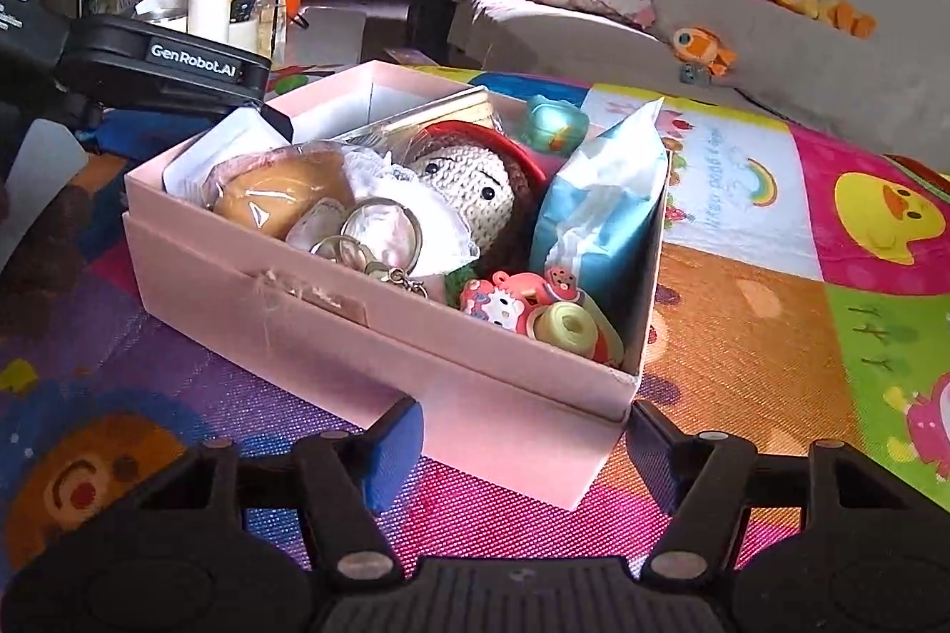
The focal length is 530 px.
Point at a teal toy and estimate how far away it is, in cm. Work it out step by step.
Position in the image: (554, 123)
Edges: (523, 119), (586, 134)
Size in pixels = √((586 − 523)² + (134 − 119)²) = 65 px
Real size ≈ 3.4 cm
Distance from the camera = focal length × real size ÷ size in pixels = 530 × 3.4 ÷ 65 = 27.7 cm
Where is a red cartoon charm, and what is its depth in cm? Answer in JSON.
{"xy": [507, 298], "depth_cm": 16.4}
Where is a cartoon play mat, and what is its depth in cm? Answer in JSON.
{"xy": [871, 315], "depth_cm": 29.5}
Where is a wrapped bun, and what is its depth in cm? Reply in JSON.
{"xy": [279, 198], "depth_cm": 18.1}
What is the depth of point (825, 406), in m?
0.24
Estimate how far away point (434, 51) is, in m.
2.08
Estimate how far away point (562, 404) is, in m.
0.14
